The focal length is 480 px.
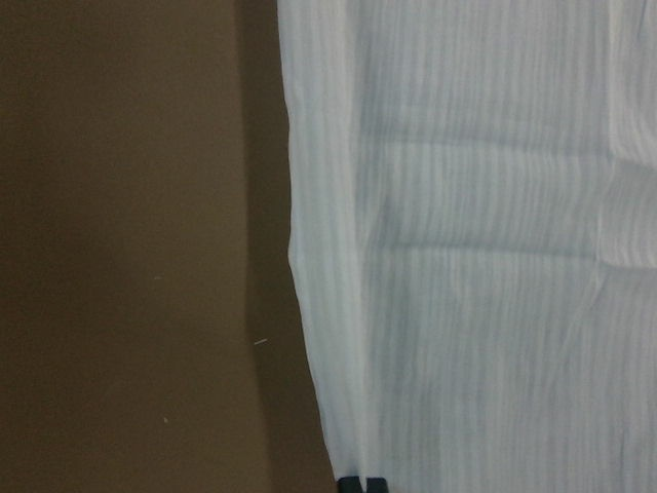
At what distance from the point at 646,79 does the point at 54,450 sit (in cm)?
28.4

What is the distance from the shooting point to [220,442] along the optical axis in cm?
18.3

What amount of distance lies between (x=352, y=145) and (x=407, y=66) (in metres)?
0.040

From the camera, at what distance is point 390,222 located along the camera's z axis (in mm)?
193

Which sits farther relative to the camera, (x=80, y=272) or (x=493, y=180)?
(x=493, y=180)

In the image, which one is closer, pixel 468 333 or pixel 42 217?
pixel 42 217

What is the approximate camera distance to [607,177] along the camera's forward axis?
8.13 inches

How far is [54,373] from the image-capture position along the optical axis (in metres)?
0.176

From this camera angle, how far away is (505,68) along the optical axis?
0.200 metres

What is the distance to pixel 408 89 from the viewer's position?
194 mm

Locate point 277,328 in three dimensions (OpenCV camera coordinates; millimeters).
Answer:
(-20, 31, 186)

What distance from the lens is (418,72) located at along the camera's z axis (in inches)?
7.67

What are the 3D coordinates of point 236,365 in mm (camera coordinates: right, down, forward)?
(-36, 45, 184)

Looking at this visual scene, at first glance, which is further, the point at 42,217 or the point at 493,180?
the point at 493,180

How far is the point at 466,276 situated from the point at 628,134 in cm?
9.6

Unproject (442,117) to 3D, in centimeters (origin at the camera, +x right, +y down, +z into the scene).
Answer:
(4.7, -5.4, 19.6)

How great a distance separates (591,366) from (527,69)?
13.2 centimetres

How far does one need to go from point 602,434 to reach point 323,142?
17.7 centimetres

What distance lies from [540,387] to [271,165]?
14.9 centimetres

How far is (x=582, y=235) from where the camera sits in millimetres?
206

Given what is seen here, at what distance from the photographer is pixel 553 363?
0.209 meters
